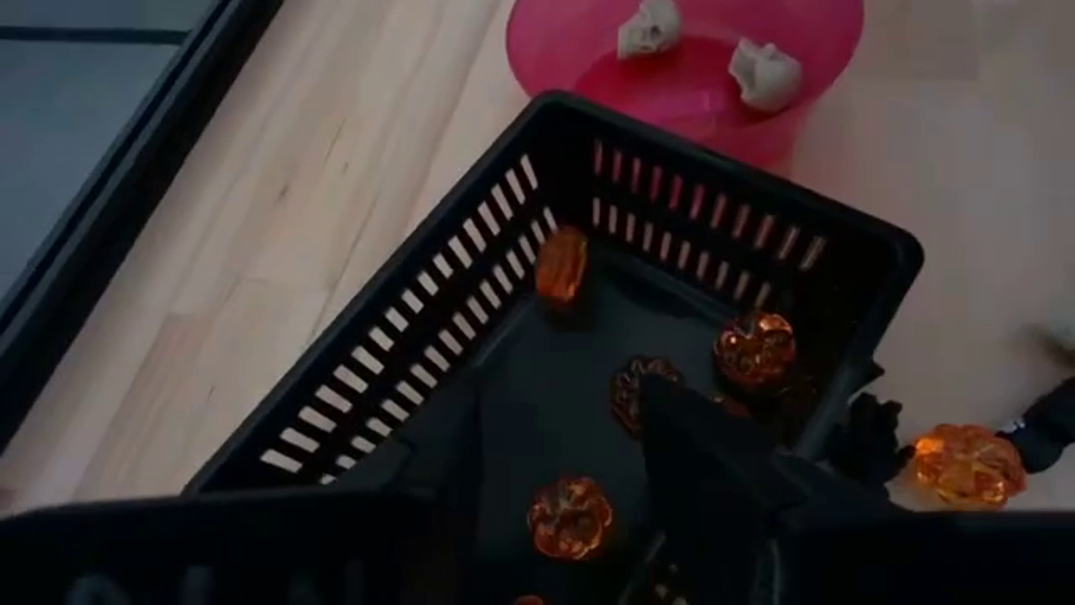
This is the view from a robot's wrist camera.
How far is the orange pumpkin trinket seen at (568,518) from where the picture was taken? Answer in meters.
0.144 m.
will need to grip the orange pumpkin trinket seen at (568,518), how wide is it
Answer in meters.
0.022 m.
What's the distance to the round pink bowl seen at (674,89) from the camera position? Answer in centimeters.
21.6 cm.
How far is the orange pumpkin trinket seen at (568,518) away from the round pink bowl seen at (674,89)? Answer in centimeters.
16.6 cm.
